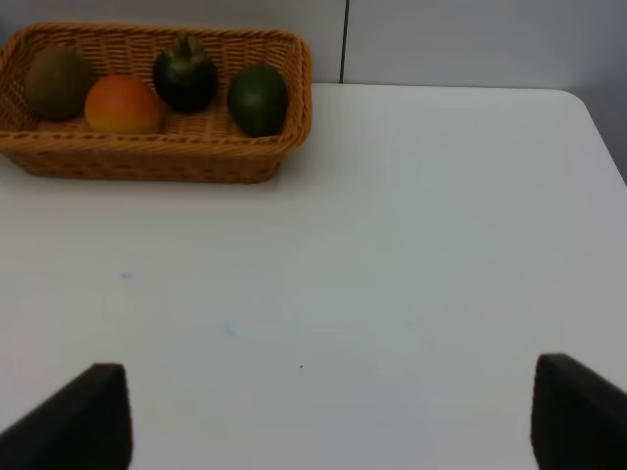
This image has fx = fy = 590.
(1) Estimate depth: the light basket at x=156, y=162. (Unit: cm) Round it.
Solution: 52 centimetres.
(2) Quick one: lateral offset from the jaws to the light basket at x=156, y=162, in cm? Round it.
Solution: 14 centimetres left.
